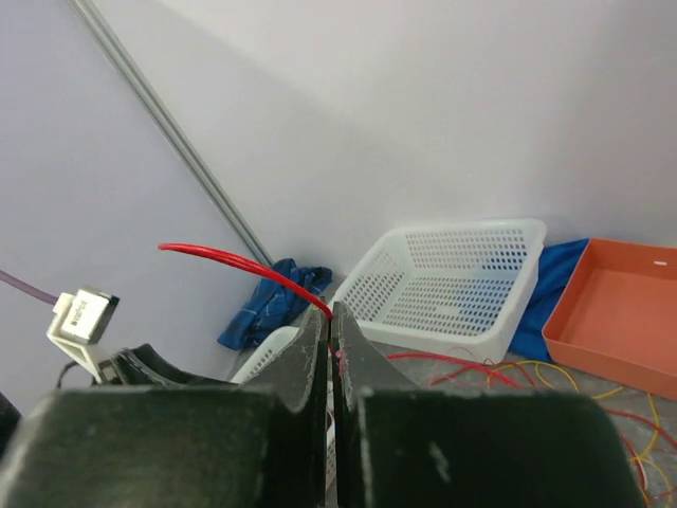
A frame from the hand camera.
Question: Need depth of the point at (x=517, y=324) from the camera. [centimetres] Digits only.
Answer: 63.8

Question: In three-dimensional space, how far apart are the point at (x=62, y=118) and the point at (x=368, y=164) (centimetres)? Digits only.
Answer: 59.5

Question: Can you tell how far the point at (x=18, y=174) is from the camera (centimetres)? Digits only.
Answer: 72.1

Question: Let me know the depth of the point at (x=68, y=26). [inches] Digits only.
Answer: 31.8

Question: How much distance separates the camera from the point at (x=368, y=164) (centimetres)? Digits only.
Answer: 80.8

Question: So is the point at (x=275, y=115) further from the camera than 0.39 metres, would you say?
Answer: yes

